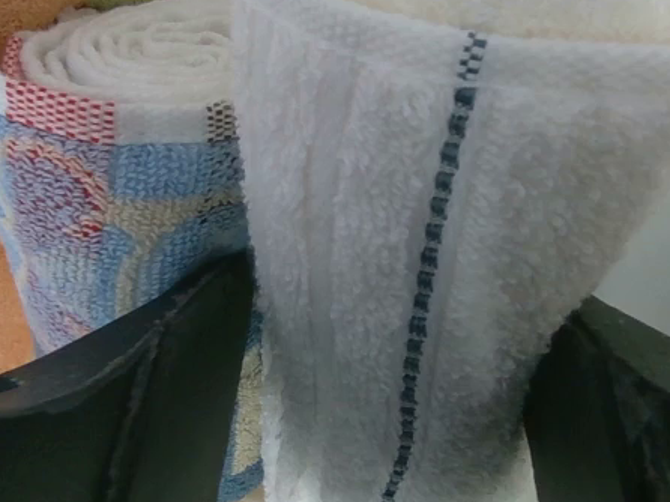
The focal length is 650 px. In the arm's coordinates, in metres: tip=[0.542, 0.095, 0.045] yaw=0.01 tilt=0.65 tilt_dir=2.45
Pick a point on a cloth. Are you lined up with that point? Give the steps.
Cloth: at (89, 128)
Where the gripper would land if it went straight down: (377, 265)
Offset right in the image ~ -0.018 m
Offset up in the image ~ 0.049 m
Image right, in the arm's axes = (cos(yaw), sin(yaw)) = (cos(0.01), sin(0.01)) = (1.000, 0.010)
Image up, in the arm's axes = (-sin(yaw), cos(yaw)) = (-0.010, 1.000)
Move = offset right * image right + offset up * image up = -0.018 * (1.000, 0.010) + 0.049 * (-0.010, 1.000) = (-0.018, 0.049) m
Goal = tip + move = (0.542, 0.095) + (-0.018, 0.049) = (0.524, 0.144) m
Length of the move = sqrt((-0.018)**2 + 0.049**2) = 0.052 m
Lined up (within 0.02 m)? 0.052 >= 0.02, so no
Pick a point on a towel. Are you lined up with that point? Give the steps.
Towel: at (470, 136)
Where the gripper would land if it went straight down: (377, 265)
Offset right in the image ~ 0.037 m
Offset up in the image ~ 0.055 m
Image right, in the arm's axes = (cos(yaw), sin(yaw)) = (cos(0.01), sin(0.01)) = (1.000, 0.010)
Image up, in the arm's axes = (-sin(yaw), cos(yaw)) = (-0.010, 1.000)
Move = offset right * image right + offset up * image up = 0.037 * (1.000, 0.010) + 0.055 * (-0.010, 1.000) = (0.036, 0.055) m
Goal = tip + move = (0.542, 0.095) + (0.036, 0.055) = (0.578, 0.150) m
Length of the move = sqrt(0.036**2 + 0.055**2) = 0.066 m
Lined up (within 0.02 m)? 0.066 >= 0.02, so no
